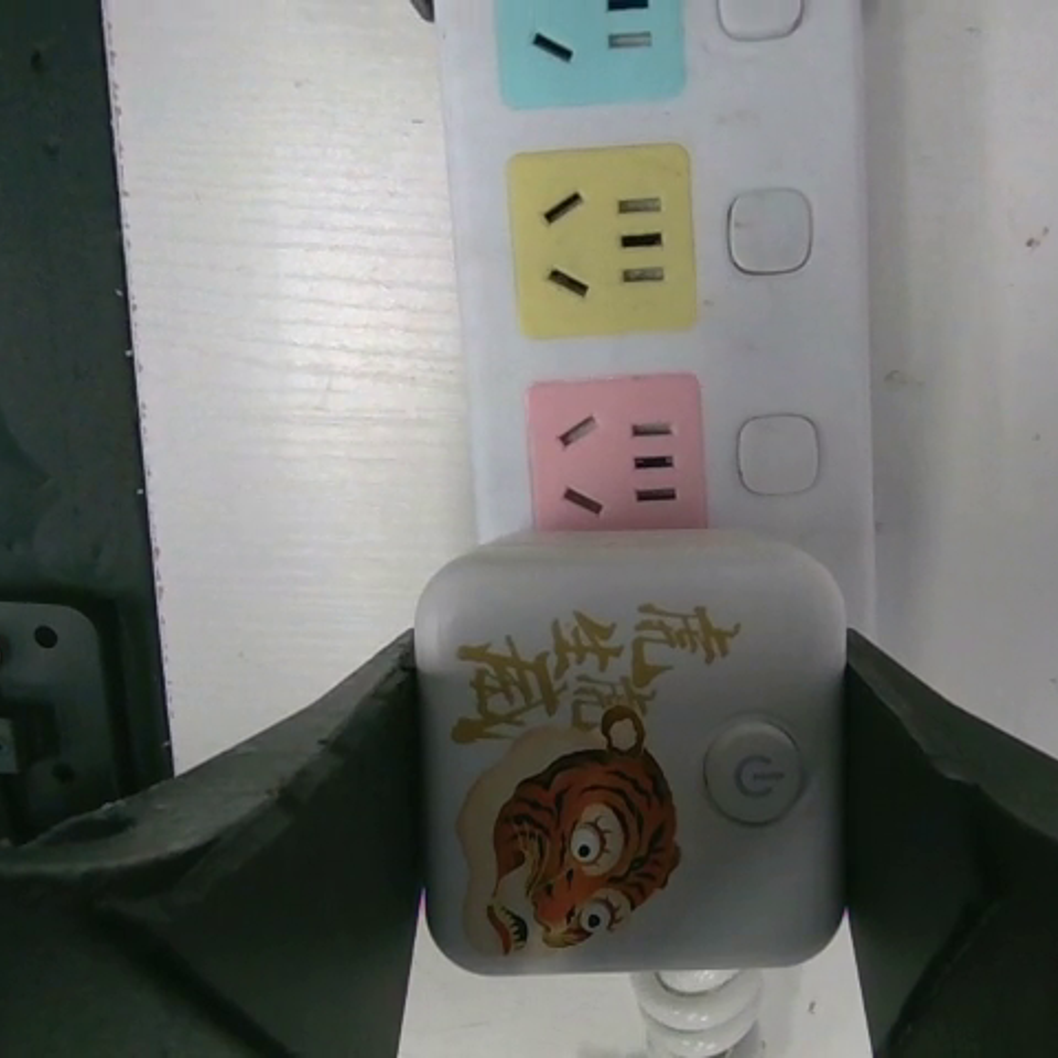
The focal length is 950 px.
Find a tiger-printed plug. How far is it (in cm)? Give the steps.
Location: (627, 651)
Edges: (425, 756), (839, 746)
Size in pixels = sqrt((839 - 425)^2 + (756 - 746)^2) = 414 px
True size: about 5.5 cm
Depth = focal length * true size / size in pixels = 950 * 5.5 / 414 = 12.6 cm
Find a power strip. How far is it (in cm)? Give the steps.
Location: (653, 115)
Edges: (462, 319), (868, 308)
Size in pixels = sqrt((868 - 462)^2 + (319 - 308)^2) = 406 px
True size: about 7.6 cm
Depth = focal length * true size / size in pixels = 950 * 7.6 / 406 = 17.8 cm
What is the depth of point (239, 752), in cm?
9.6
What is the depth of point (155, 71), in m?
0.216
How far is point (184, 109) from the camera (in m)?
0.218
